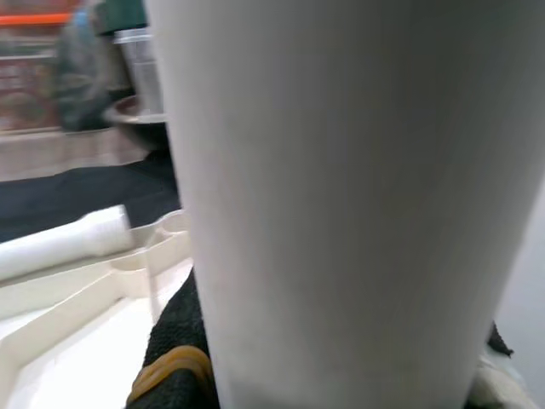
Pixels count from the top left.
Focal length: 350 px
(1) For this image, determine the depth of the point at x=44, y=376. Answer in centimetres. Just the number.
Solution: 22.3
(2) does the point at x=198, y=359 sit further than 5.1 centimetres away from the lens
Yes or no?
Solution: Yes
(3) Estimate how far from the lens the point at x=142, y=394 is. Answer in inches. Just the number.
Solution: 2.3
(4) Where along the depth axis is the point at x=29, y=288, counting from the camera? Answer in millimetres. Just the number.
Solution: 274
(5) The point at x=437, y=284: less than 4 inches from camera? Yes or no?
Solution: Yes
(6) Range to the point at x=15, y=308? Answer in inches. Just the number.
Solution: 10.5
